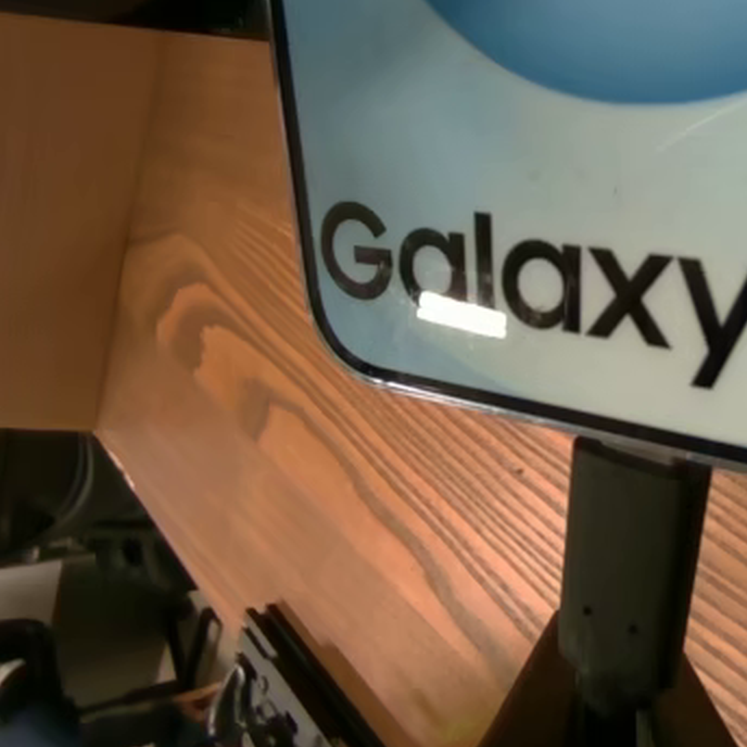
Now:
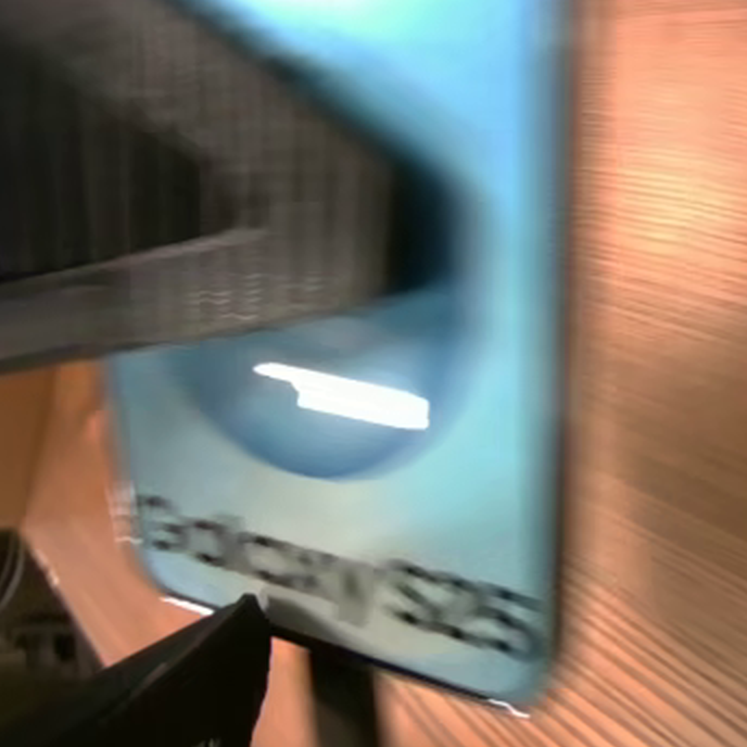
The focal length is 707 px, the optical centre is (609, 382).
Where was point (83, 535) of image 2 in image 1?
[156, 436]
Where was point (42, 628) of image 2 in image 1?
[112, 533]
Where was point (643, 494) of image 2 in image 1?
out of view
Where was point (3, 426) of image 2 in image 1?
[75, 327]
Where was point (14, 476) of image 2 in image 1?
[87, 378]
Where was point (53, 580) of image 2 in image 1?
[126, 482]
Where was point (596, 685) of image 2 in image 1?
[741, 603]
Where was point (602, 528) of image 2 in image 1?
out of view
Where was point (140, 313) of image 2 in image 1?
moved
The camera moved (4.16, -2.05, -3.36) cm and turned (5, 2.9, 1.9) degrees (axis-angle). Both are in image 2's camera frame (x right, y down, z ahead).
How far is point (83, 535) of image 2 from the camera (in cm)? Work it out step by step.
In image 1: (156, 436)
Lens distortion: too large to triangulate
Estimated depth ≈ 59.7 cm
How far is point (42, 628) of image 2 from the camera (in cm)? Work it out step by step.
In image 1: (112, 533)
Lens distortion: too large to triangulate
Estimated depth ≈ 157.3 cm
